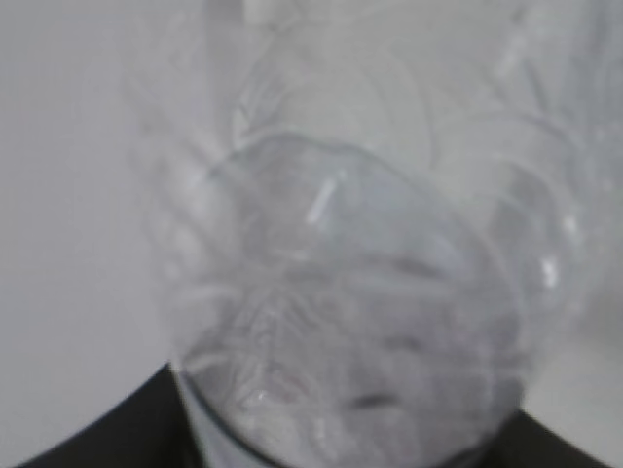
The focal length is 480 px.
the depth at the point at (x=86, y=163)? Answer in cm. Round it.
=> 35
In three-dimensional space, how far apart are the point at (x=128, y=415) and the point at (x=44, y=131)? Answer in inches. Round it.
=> 13
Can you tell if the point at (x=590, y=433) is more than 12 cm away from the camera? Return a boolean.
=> True
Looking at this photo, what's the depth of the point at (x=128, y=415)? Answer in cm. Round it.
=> 8
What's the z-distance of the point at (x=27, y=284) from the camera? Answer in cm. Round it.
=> 33
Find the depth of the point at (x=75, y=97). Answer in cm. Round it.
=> 35
